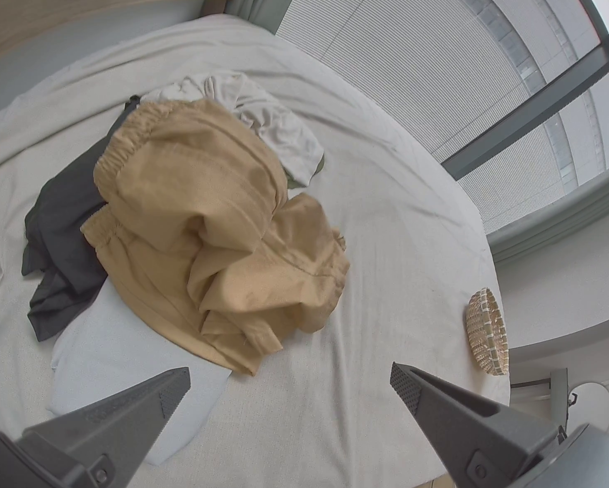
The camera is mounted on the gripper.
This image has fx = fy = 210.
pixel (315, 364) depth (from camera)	26.1 centimetres
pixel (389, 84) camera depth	99.1 centimetres
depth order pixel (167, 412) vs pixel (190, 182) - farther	Pixel (190, 182)
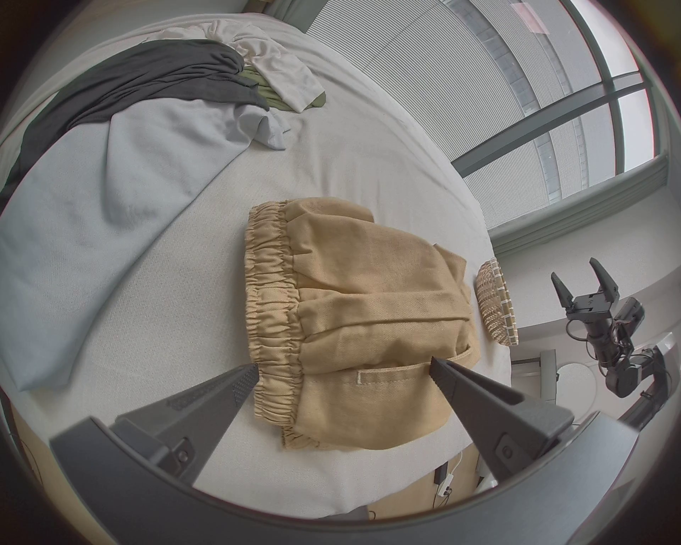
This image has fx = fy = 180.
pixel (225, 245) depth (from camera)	13.4 centimetres
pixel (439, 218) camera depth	42.7 centimetres
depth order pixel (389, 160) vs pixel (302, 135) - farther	Pixel (389, 160)
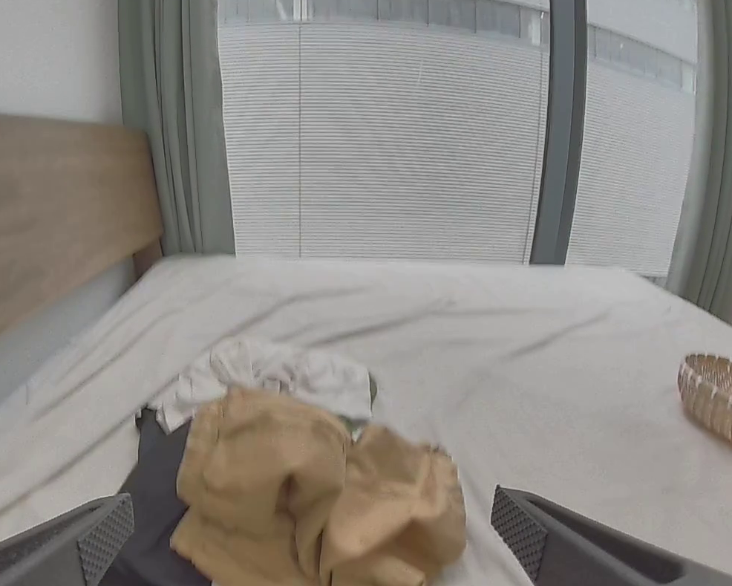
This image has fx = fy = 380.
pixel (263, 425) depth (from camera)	32.4 centimetres
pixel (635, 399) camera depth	64.8 centimetres
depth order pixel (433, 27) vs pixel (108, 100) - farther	Pixel (433, 27)
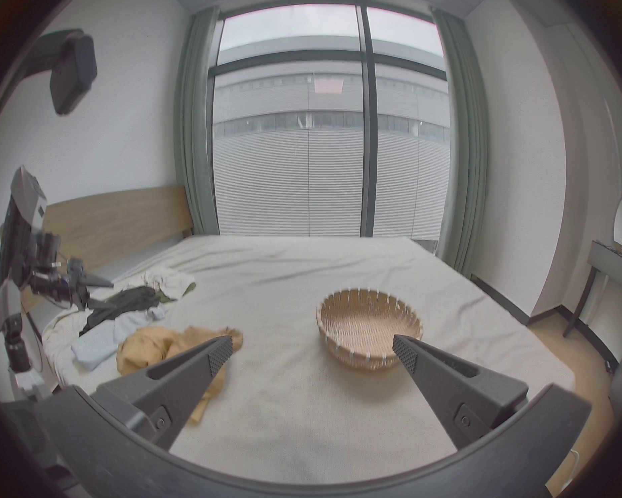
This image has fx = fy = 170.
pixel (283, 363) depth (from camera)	36.4 centimetres
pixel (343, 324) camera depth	48.3 centimetres
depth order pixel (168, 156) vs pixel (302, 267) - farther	Pixel (168, 156)
